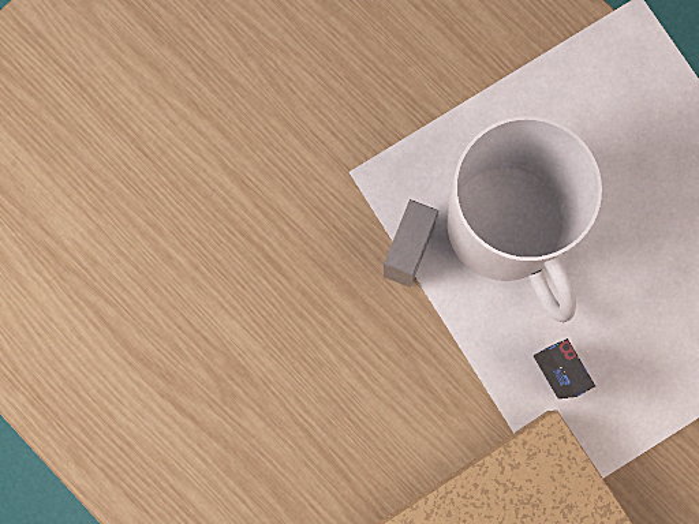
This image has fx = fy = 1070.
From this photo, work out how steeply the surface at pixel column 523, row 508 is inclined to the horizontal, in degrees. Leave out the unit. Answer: 0
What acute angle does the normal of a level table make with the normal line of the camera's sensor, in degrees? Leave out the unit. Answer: 9
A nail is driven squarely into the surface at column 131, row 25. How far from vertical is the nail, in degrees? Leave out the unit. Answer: 0
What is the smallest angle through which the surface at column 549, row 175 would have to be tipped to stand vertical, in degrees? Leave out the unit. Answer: 2
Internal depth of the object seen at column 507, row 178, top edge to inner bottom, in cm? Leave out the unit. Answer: 11.0
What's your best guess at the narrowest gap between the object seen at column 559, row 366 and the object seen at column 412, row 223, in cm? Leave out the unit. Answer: 9.5
